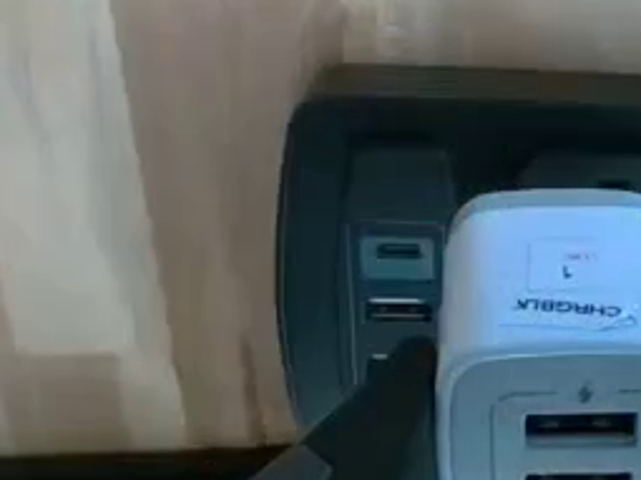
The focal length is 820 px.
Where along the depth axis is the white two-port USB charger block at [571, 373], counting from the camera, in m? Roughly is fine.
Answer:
0.08 m
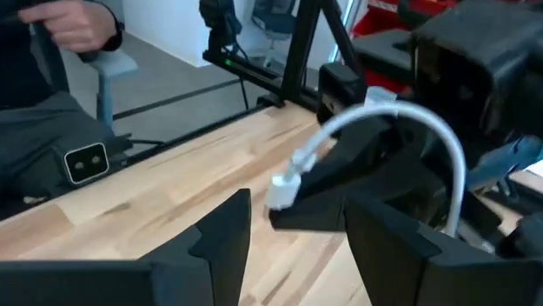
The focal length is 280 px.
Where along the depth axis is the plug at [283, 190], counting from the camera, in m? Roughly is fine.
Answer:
0.14 m
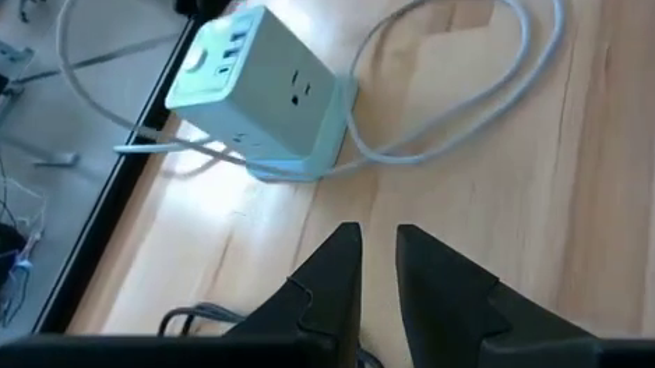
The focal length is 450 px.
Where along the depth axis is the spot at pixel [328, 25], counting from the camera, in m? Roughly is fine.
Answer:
0.36 m
